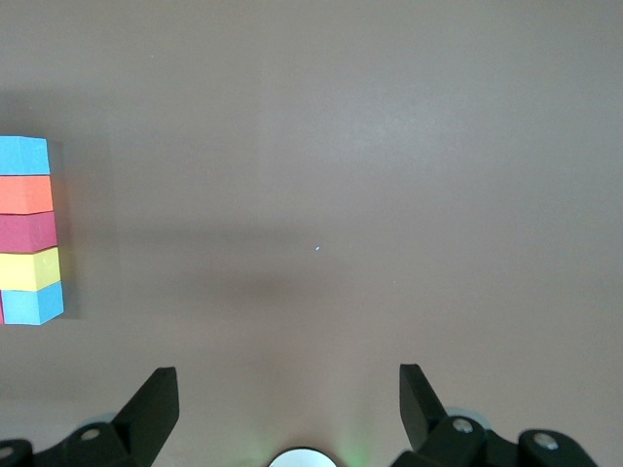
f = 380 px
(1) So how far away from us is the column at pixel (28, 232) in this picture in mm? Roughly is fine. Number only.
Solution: 599
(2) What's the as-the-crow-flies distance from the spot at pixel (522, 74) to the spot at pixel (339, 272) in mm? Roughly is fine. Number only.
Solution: 435
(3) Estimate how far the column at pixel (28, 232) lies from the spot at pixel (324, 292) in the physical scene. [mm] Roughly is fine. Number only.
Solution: 493
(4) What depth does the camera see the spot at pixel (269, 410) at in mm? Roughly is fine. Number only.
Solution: 710
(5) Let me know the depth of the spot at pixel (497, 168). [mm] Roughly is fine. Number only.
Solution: 620
